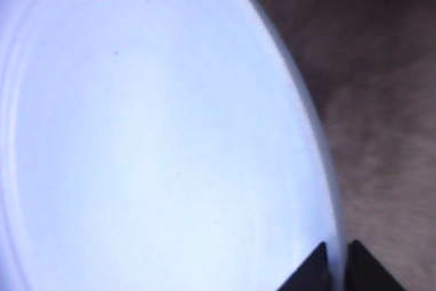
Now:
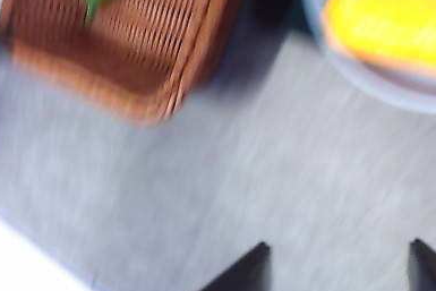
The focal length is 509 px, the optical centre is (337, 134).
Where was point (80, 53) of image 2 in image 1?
out of view
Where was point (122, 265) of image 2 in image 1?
out of view
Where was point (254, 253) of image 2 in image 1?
on the gripper
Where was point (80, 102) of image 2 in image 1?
out of view
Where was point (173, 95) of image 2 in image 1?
out of view
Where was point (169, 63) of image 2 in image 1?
out of view
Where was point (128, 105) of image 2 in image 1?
out of view
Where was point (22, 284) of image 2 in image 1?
out of view
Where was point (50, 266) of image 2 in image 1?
out of view
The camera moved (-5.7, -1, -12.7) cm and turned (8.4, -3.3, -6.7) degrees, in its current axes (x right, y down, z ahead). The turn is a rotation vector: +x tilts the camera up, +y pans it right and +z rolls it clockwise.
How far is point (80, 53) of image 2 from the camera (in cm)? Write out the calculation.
Match in image 1: out of view, so can't triangulate
Estimated depth ≈ 38.8 cm
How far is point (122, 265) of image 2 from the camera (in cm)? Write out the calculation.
Match in image 1: out of view, so can't triangulate
Estimated depth ≈ 39.3 cm
